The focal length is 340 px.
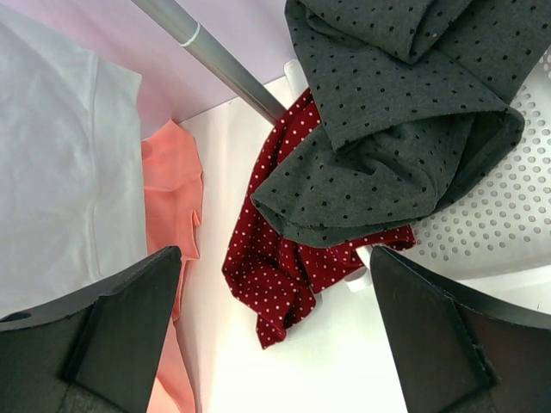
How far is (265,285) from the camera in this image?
397 millimetres

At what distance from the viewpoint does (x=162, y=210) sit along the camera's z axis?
592 mm

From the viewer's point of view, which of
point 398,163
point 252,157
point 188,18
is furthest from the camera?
point 252,157

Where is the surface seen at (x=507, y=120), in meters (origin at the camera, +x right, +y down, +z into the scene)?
(0.218, -0.086, 0.318)

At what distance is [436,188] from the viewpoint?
0.941 feet

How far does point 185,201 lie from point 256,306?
27.5 cm

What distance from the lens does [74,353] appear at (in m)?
0.07

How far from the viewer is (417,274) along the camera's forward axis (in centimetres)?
10.6

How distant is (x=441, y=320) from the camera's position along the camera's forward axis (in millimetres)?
87

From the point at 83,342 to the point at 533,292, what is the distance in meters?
0.37

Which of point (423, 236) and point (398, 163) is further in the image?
point (423, 236)

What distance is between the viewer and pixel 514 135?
0.32 meters

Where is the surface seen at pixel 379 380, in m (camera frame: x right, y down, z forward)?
(0.106, 0.181, 0.355)

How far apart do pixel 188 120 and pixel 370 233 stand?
0.49m

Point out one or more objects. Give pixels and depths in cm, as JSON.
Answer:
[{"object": "basket", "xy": [491, 224], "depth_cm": 34.0}, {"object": "dark dotted skirt", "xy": [387, 129], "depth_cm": 30.1}]

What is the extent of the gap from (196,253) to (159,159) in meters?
0.22

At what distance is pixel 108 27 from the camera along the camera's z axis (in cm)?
46.6

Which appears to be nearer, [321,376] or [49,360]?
[49,360]
